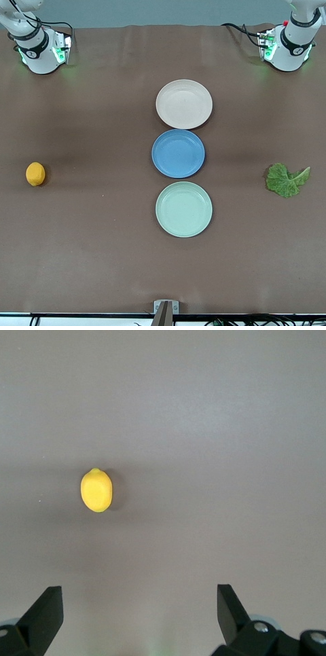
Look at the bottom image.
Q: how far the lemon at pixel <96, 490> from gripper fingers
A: roughly 0.379 meters
